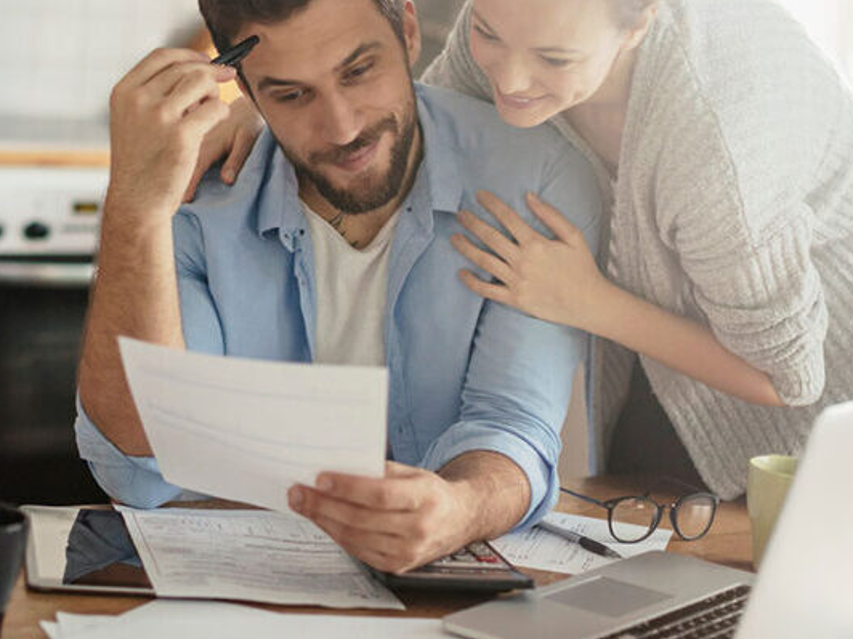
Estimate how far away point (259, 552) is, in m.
1.27
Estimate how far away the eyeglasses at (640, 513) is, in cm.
147.1
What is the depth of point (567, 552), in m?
1.40
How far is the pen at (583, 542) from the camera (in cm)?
140.8
